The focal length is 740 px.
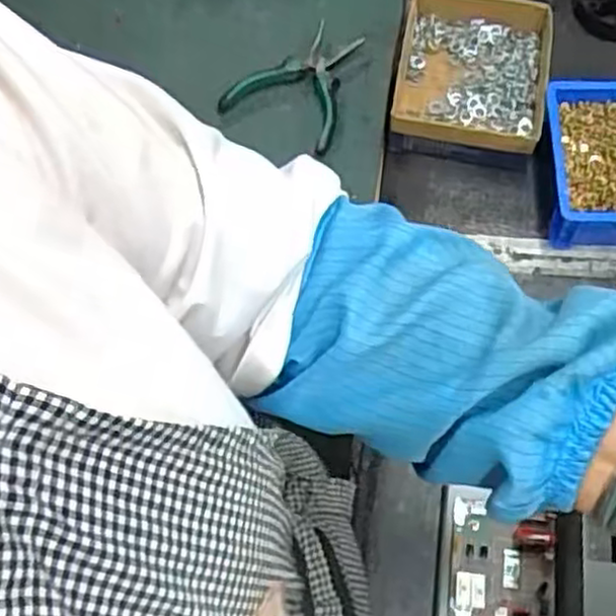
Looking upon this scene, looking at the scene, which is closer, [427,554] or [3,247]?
[3,247]

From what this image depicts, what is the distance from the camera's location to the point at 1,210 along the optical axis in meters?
0.214

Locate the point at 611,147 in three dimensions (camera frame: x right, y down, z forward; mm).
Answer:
(269, -142, 643)

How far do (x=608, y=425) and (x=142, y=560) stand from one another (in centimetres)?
17.2

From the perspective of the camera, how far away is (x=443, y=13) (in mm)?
733

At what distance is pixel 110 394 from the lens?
230 millimetres

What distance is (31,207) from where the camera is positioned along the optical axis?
0.730 ft

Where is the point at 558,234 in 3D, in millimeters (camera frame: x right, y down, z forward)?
(220, -64, 634)

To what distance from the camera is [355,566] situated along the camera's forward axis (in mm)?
483

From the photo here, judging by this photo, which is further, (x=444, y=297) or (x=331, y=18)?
(x=331, y=18)

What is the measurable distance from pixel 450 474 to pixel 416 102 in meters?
0.474

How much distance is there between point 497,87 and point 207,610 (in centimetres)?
59.6

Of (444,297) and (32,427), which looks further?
(444,297)

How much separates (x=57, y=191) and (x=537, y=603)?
16.53 inches

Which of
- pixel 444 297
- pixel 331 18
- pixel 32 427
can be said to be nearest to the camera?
pixel 32 427

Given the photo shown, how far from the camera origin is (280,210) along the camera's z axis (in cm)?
31.7

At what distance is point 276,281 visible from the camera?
30.4 centimetres

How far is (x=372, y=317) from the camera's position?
306 mm

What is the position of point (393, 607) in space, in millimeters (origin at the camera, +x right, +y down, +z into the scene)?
(62, 217, 521)

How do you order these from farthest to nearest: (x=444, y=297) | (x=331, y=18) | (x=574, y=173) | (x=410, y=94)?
(x=331, y=18) > (x=410, y=94) > (x=574, y=173) > (x=444, y=297)

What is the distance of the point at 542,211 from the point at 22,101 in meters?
0.527

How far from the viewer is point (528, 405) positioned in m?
0.259

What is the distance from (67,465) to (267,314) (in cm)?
13.4
